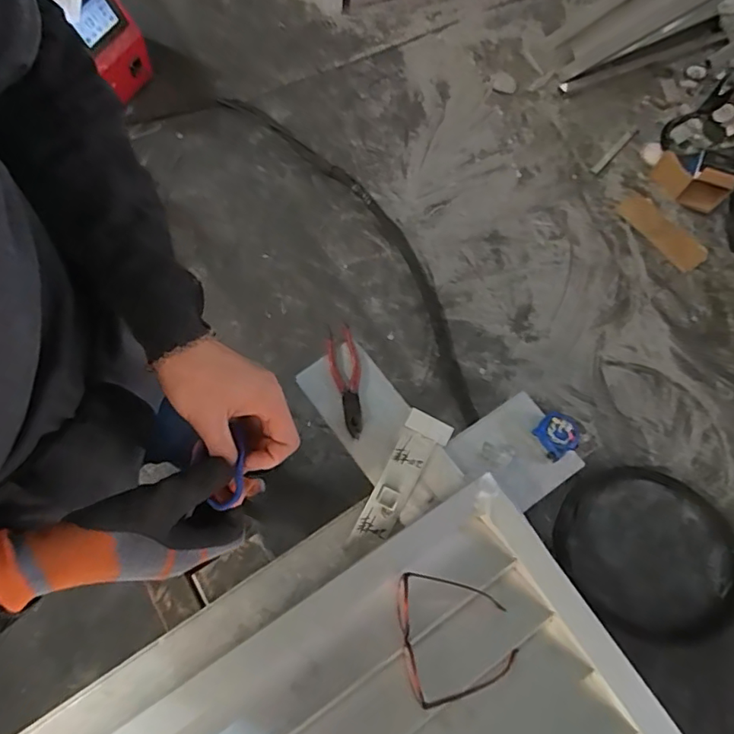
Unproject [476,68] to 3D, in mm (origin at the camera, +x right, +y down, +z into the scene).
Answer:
(393, -1079, 1904)

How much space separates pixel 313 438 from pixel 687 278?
49.82 inches

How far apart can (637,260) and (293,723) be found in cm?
163.1

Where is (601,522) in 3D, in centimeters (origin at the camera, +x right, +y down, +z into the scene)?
(61.6, 41.2, 139.2)

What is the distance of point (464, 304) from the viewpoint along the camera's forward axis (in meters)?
1.618

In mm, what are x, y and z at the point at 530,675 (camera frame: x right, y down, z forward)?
(214, 406, 687)

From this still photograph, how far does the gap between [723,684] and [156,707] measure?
1.329 metres

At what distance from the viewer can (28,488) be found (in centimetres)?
41.1

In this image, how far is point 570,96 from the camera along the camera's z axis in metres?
1.884

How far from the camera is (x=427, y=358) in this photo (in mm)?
1529

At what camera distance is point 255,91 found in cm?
183.3

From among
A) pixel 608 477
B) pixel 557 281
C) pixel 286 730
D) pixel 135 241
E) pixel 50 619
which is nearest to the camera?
pixel 135 241

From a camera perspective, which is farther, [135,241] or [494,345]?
[494,345]

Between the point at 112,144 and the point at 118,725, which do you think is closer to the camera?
the point at 112,144

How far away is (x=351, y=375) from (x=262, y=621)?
367mm

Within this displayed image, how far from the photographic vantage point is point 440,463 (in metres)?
0.773

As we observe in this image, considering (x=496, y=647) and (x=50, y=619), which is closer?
(x=496, y=647)

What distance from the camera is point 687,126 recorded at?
5.961 ft

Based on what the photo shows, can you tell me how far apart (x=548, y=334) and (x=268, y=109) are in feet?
3.964

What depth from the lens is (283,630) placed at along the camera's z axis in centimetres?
67.5

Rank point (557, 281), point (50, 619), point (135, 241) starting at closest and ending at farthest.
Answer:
point (135, 241) < point (50, 619) < point (557, 281)

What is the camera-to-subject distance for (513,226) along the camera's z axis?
67.51 inches

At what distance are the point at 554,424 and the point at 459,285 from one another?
900mm
